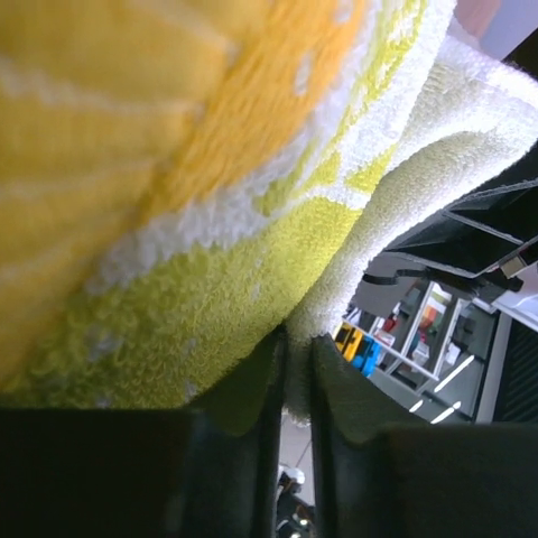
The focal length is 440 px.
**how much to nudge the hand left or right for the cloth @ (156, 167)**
0.022m to the left

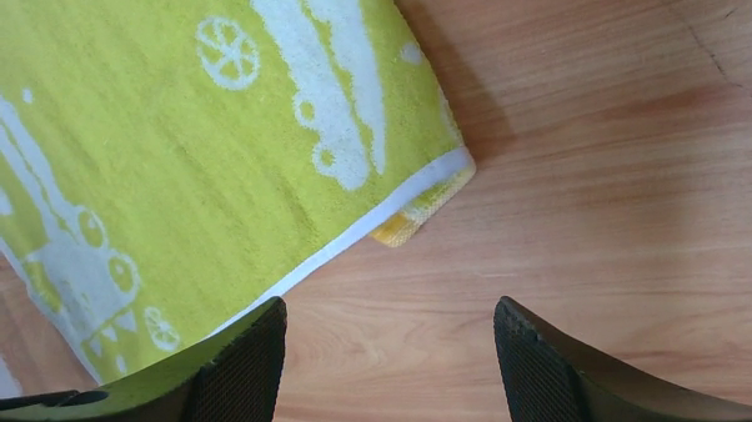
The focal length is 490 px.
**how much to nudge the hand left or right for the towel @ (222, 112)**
0.082m to the left

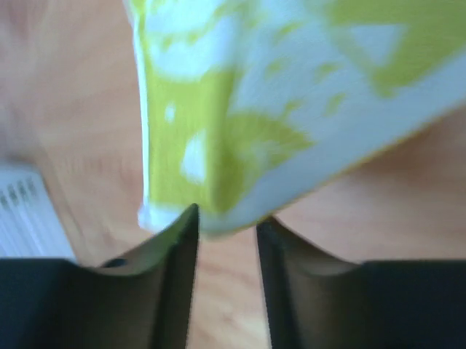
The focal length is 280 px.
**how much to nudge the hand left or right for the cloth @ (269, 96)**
0.021m to the right

